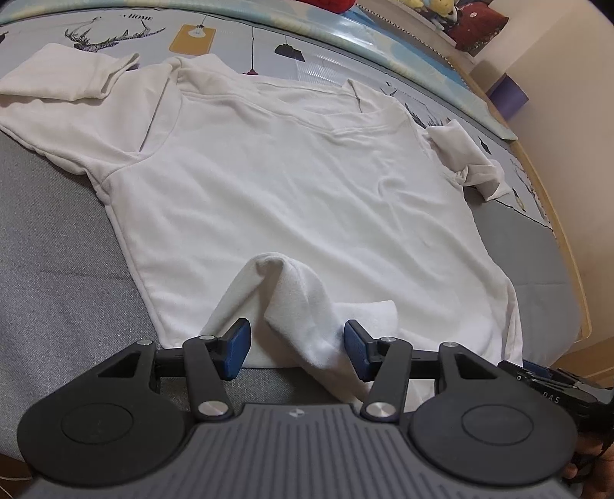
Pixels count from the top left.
which farther the point at (x=312, y=103) or the point at (x=385, y=112):
point at (x=385, y=112)
nearest pick (the point at (x=388, y=341), the point at (x=369, y=131)):
point at (x=388, y=341)
depth of the point at (x=184, y=86) (centimetres):
25.5
depth at the point at (x=446, y=237) (centimetres):
33.3
estimated depth of the point at (x=256, y=116) (centimetres):
27.0
true distance the point at (x=184, y=86) to the point at (x=388, y=341) (centimetres):
31.2
